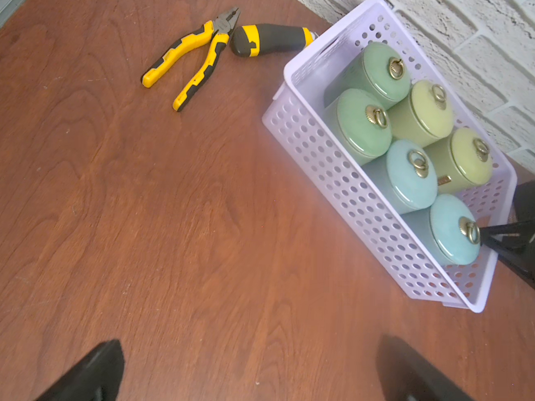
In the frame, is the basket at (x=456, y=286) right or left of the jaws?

right

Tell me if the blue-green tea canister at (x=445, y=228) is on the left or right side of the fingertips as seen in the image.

right

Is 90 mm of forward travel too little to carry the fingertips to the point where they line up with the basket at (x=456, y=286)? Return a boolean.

true

